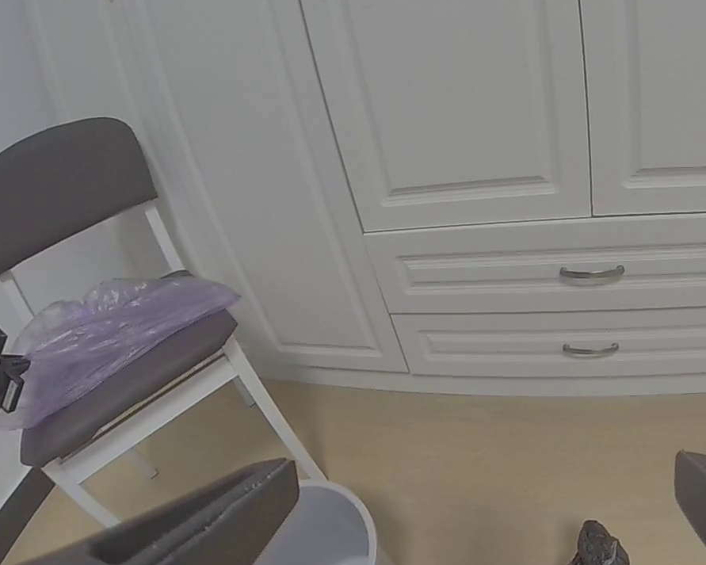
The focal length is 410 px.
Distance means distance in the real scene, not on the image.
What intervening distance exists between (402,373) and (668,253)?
627mm

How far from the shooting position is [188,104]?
754mm

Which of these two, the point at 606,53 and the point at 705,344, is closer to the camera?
the point at 606,53

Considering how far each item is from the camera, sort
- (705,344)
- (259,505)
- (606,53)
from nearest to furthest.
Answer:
(259,505) < (606,53) < (705,344)

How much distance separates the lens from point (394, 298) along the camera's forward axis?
2.654 ft

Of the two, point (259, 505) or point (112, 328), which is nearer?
point (259, 505)

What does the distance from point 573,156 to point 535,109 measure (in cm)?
9.0

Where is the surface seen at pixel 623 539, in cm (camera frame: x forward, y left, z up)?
(51.7, -41.7, -44.3)

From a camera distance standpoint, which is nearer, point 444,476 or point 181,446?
point 444,476

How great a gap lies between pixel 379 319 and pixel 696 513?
0.80 metres

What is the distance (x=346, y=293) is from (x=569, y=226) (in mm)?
463

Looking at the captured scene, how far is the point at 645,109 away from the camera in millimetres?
430

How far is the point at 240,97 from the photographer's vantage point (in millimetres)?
697

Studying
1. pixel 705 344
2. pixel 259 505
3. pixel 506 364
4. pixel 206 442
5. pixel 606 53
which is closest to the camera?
pixel 259 505

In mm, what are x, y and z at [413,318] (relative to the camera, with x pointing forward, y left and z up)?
(825, -119, -74)

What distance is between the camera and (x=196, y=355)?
0.61m

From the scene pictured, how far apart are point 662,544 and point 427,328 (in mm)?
591

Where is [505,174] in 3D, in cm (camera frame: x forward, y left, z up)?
(57.7, -22.7, 16.4)

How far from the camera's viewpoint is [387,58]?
55.4 cm

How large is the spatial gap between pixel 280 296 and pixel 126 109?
1.742 ft

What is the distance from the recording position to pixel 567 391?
31.05 inches

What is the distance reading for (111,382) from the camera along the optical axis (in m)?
0.58

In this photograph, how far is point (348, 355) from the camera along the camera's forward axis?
3.213ft
